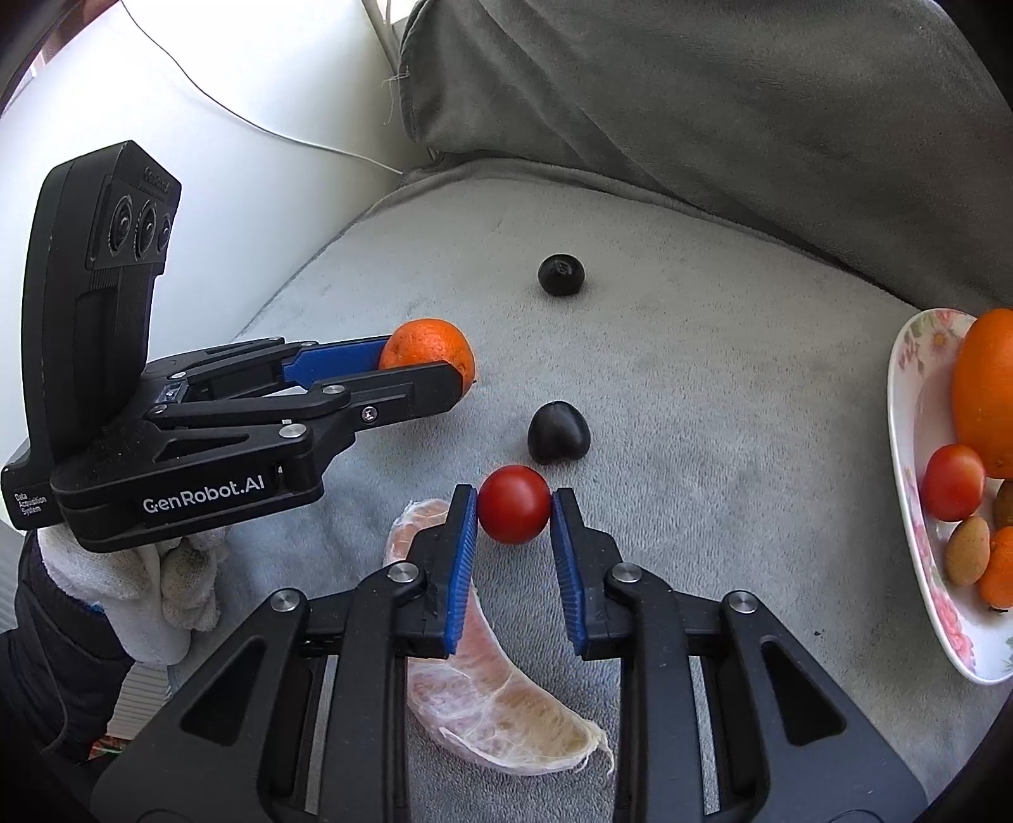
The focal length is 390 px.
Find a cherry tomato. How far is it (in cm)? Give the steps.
Pixel: (515, 504)
Edge pixels: (513, 464), (513, 545)
Size in pixels = 545 - 464 = 81 px
Real size ≈ 2.5 cm
Depth = focal length · real size / size in pixels = 390 · 2.5 / 81 = 12.0 cm
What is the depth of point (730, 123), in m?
0.149
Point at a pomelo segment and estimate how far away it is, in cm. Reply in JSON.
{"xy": [501, 703], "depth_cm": 9.1}
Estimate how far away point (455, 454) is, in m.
0.167
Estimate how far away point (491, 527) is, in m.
0.112
